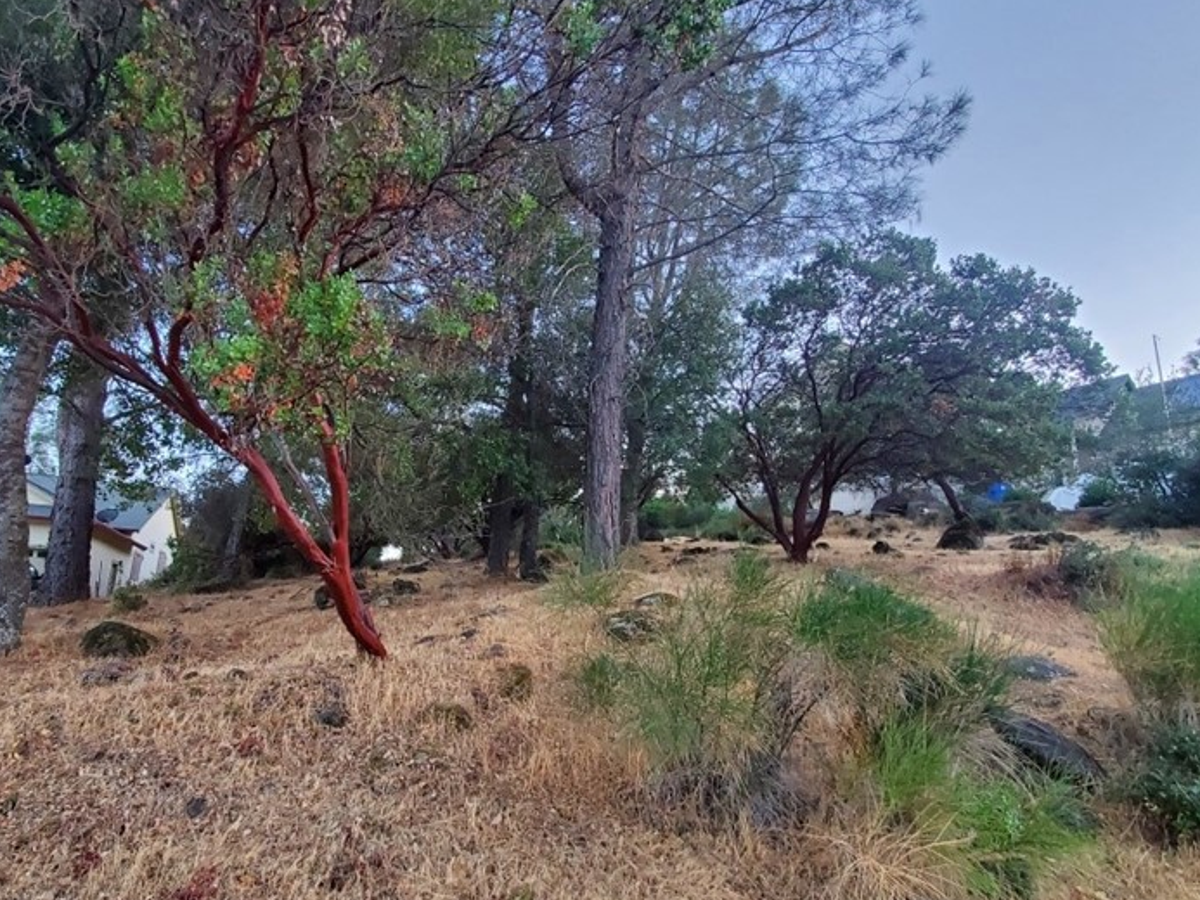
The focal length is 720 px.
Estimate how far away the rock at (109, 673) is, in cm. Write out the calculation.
Edge pixels: (80, 676), (132, 669)
True size ~ 30.6 cm
Apparent size = sqrt((132 - 80)**2 + (676 - 669)**2) = 52 px
Depth = focal length * true size / apparent size = 720 * 30.6 / 52 = 423.7 cm
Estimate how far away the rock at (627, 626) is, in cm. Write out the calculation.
Edge pixels: (603, 625), (656, 625)
True size ~ 29.7 cm
Apparent size = 656 - 603 = 53 px
Depth = focal length * true size / apparent size = 720 * 29.7 / 53 = 403.5 cm
